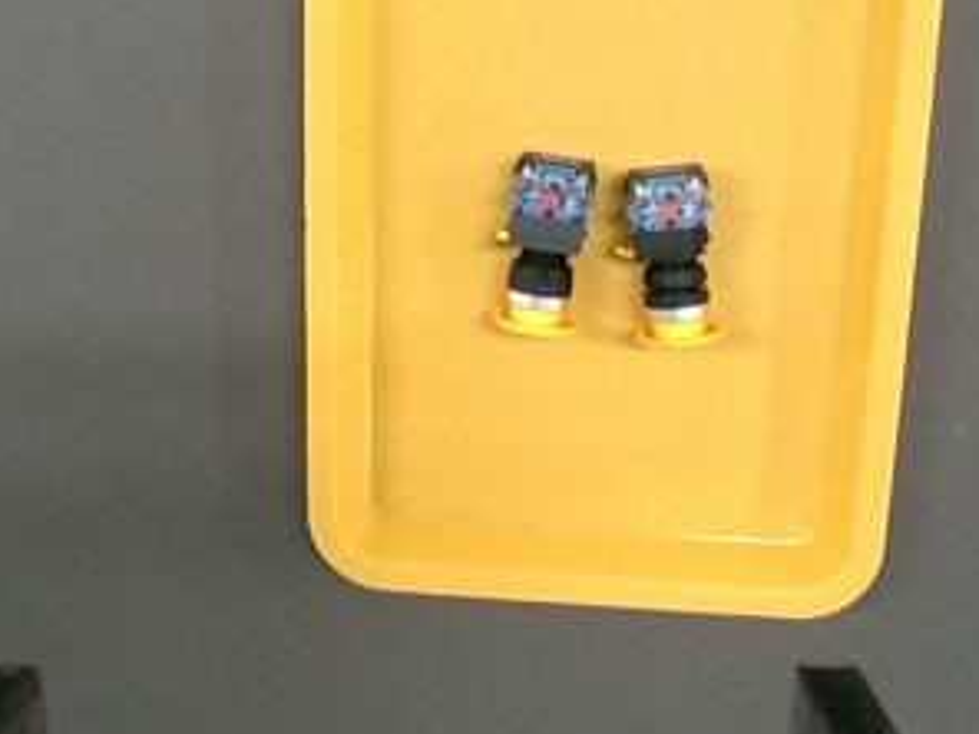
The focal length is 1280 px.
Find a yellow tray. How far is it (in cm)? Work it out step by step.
Position in the image: (613, 11)
Opposite edges: (308, 219), (913, 247)
Span in pixels = √((913 - 308)² + (247 - 219)²) = 606 px
Actual span ≈ 26.4 cm
Distance = focal length × actual span / span in pixels = 1280 × 26.4 / 606 = 55.8 cm
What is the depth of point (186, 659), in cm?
66.0
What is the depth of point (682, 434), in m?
0.605
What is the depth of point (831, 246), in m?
0.578
